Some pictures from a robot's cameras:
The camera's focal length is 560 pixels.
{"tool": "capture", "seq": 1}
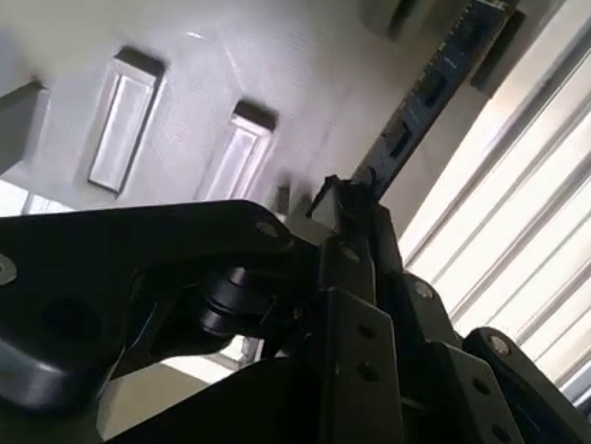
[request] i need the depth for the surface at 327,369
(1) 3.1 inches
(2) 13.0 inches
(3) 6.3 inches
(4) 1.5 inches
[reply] (1)
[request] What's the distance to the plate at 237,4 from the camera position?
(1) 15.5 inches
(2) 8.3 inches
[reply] (2)
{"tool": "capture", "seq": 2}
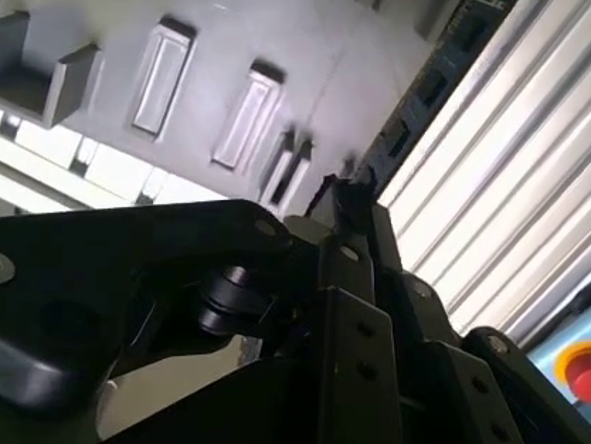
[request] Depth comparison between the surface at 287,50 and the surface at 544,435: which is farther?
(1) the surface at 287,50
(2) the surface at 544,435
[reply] (1)
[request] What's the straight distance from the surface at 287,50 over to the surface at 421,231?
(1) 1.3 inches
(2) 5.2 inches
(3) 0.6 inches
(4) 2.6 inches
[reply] (2)
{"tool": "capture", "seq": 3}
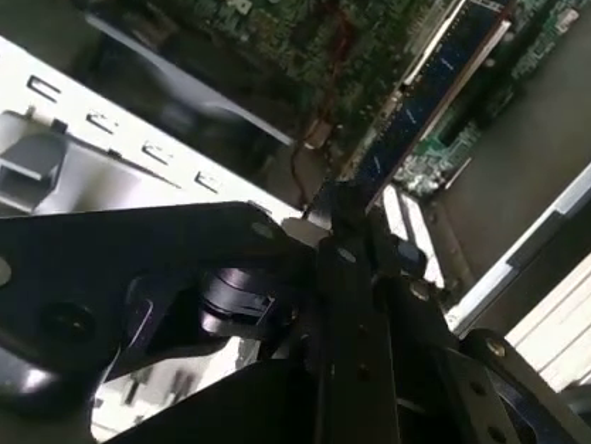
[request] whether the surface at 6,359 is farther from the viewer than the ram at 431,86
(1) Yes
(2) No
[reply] (2)
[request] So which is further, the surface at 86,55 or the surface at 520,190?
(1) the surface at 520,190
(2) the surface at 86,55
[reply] (1)
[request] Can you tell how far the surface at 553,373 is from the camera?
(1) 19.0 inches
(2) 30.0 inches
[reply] (1)
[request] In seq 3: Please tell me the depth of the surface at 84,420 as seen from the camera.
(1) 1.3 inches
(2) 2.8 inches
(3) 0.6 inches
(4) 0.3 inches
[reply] (2)
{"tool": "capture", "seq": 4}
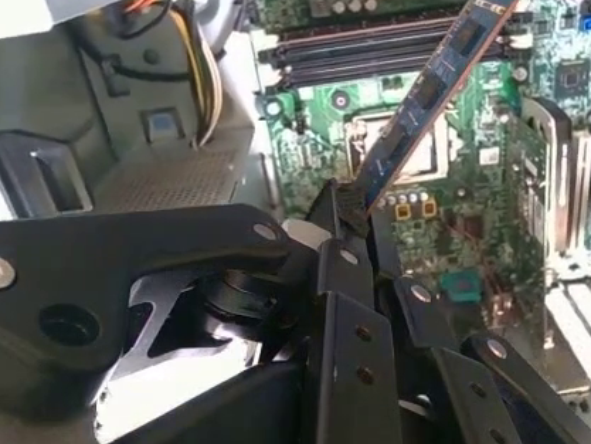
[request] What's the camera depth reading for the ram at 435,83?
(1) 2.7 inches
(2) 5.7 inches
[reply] (2)
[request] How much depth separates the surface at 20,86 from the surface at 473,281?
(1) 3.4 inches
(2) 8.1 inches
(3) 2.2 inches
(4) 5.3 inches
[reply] (4)
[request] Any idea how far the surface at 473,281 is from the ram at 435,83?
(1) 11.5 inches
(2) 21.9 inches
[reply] (1)
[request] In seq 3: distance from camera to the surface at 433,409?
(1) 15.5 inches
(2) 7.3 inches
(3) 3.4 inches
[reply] (3)
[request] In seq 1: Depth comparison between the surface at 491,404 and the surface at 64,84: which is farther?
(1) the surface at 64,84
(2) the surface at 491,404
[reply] (1)
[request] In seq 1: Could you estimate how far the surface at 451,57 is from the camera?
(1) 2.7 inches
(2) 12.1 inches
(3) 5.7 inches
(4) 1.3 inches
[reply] (3)
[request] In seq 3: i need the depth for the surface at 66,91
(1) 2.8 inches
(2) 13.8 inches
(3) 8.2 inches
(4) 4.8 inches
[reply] (3)
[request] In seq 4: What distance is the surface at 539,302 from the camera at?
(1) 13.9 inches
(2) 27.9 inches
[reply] (1)
